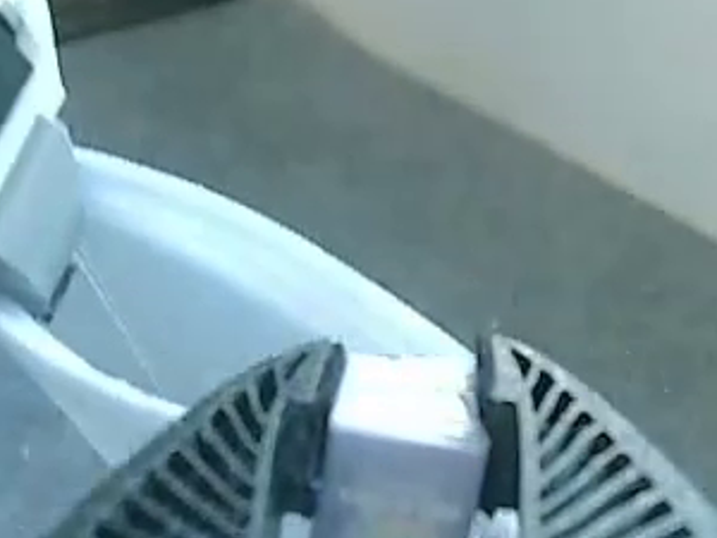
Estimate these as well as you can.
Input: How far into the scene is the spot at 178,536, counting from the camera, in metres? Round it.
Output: 0.10 m, roughly.
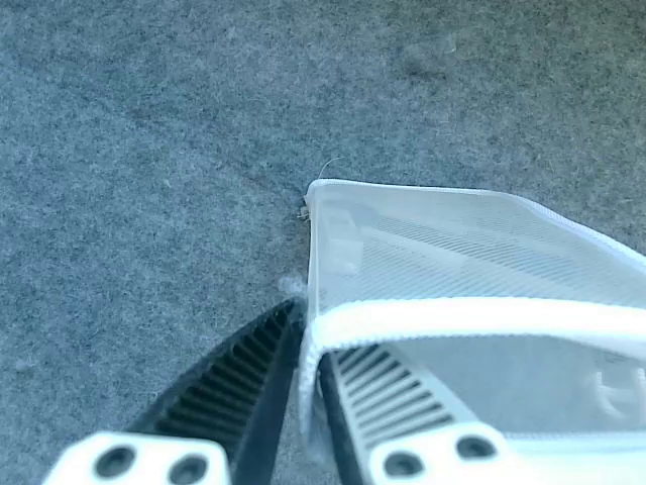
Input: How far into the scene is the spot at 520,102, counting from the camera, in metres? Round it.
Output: 0.30 m, roughly.
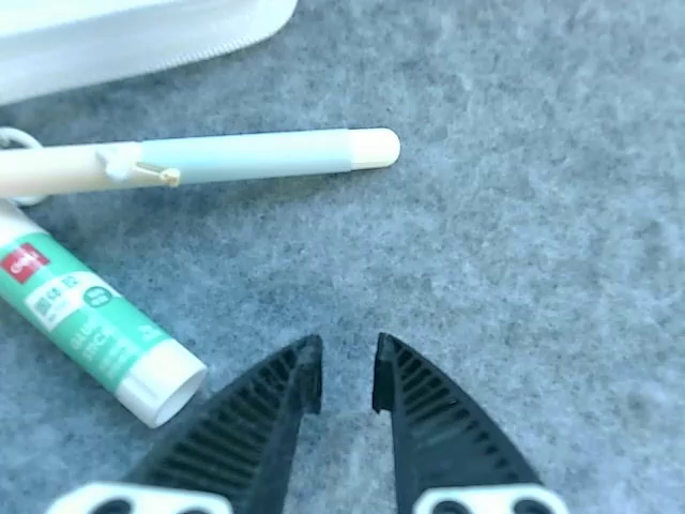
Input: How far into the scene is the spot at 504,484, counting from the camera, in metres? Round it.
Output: 0.08 m, roughly.
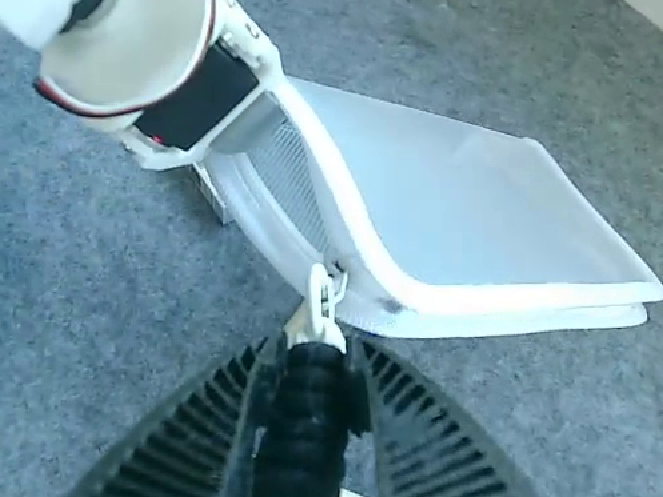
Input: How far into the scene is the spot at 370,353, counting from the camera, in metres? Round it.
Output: 0.12 m, roughly.
